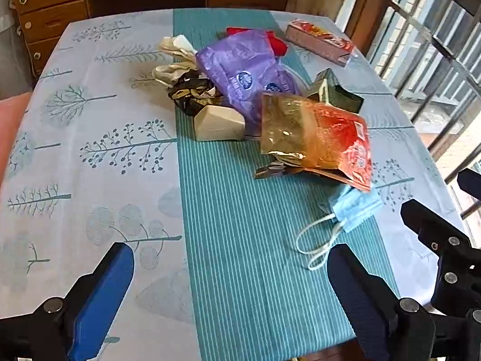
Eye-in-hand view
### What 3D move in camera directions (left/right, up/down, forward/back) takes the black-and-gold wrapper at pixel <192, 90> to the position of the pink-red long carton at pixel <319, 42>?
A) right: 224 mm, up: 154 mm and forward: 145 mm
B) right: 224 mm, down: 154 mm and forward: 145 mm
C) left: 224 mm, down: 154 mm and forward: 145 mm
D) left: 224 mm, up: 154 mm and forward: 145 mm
A) right: 224 mm, up: 154 mm and forward: 145 mm

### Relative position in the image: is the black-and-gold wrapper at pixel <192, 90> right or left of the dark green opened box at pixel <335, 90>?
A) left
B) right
A) left

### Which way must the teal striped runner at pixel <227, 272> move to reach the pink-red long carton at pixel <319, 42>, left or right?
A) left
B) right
B) right

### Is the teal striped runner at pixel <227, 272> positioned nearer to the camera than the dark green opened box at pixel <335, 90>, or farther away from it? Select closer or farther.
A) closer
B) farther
A) closer

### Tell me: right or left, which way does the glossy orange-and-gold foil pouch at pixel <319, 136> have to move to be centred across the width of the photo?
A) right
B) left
B) left

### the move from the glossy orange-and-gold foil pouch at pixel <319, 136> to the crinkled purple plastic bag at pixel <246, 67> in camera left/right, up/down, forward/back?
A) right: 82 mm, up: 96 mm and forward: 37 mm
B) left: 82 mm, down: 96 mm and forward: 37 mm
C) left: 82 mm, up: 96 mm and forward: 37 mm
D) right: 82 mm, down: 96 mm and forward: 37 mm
C) left: 82 mm, up: 96 mm and forward: 37 mm

